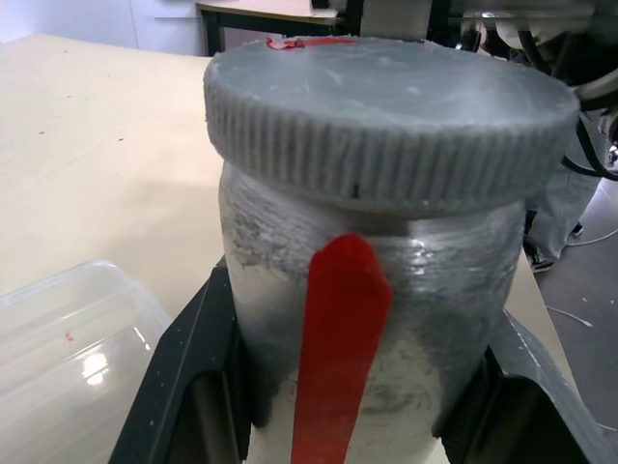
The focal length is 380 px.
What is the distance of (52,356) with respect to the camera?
19.6 cm

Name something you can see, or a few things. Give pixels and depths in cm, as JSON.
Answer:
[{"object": "box", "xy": [68, 349], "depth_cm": 20.0}]

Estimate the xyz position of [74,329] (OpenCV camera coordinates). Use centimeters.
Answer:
(-13.0, 5.4, 20.9)

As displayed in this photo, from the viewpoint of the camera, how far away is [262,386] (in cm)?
6.5

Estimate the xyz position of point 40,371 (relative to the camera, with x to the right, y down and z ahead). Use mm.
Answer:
(-136, 70, 189)

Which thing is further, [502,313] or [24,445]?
[24,445]

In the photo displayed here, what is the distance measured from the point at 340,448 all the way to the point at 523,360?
0.034m

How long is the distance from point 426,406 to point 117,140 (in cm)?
42.1

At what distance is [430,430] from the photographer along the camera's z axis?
2.58 inches

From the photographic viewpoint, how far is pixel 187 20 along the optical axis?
103.1cm

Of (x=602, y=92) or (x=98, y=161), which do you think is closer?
(x=602, y=92)

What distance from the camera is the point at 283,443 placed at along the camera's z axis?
6.8 centimetres

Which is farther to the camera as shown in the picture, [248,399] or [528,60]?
[528,60]

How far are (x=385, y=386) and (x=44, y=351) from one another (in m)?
0.210

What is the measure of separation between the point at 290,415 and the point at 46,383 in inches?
7.08

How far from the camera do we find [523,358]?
0.062 meters

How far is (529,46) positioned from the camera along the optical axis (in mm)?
213

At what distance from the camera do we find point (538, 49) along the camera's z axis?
21.9 cm
